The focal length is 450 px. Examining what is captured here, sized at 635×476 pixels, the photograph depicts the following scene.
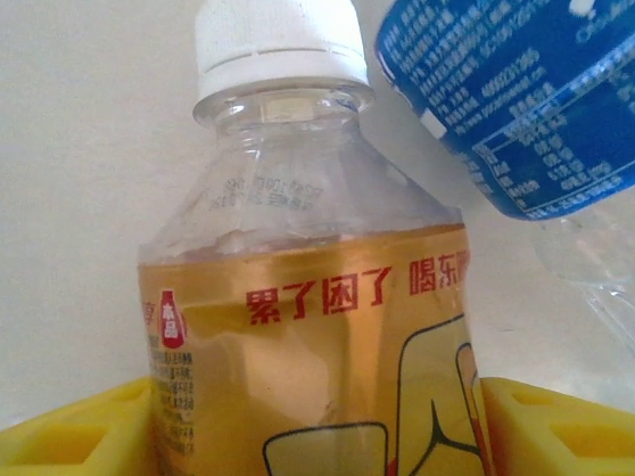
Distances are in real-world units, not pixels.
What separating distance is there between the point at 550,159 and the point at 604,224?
6.4 cm

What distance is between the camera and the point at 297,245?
62 mm

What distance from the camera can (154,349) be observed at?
6.8 cm

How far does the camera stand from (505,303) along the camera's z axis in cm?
11.6

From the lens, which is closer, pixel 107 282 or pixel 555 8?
pixel 555 8

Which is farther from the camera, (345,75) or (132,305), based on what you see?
(132,305)

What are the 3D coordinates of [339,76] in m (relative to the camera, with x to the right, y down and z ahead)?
(0.004, -0.028, 0.078)

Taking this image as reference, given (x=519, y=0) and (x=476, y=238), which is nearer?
(x=519, y=0)

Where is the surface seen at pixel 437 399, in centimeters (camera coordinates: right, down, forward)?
(1.8, 2.4, 6.5)

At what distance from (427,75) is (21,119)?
10.1 cm

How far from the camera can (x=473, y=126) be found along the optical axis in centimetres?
7.3

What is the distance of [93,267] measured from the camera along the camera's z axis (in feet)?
0.376

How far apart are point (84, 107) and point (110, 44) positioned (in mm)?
17

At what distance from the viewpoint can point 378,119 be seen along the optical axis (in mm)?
114

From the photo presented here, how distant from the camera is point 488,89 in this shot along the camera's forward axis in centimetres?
6.7

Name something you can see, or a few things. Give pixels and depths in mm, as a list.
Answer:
- blue label [545, 84]: 62 mm
- orange-labelled bottle [306, 392]: 61 mm

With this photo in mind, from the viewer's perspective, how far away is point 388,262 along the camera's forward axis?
2.50 inches

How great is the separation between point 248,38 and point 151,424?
2.63 inches
